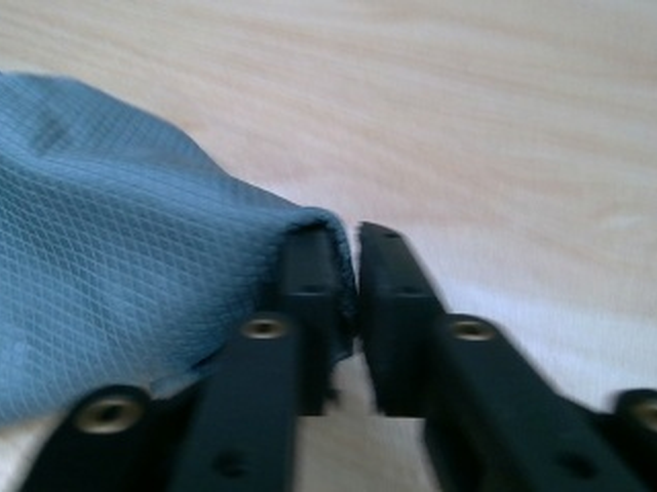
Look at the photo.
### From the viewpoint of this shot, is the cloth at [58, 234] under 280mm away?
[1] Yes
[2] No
1

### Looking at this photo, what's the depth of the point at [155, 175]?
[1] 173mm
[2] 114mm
2

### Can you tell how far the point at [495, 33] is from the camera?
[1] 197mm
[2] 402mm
1

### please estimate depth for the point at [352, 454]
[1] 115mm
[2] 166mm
1

